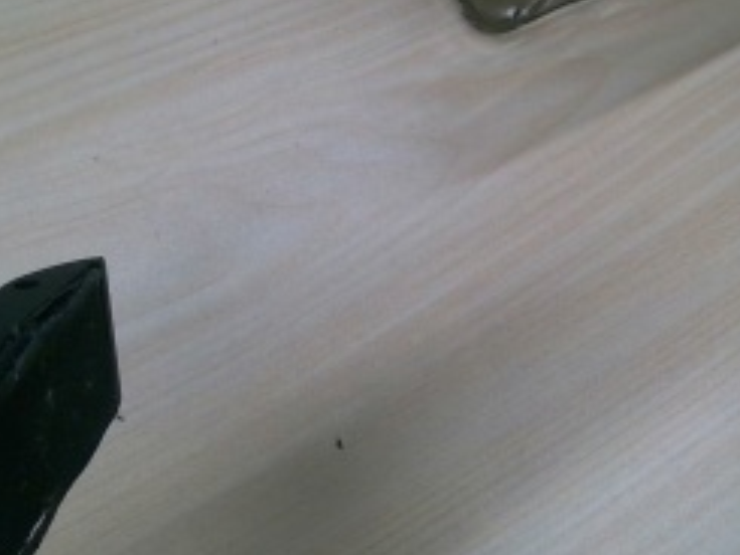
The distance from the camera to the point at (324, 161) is 6.8 inches.
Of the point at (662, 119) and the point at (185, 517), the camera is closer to the point at (185, 517).
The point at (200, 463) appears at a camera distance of 5.8 inches.
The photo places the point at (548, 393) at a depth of 6.3 inches.
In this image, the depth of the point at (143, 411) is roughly 5.9 inches.
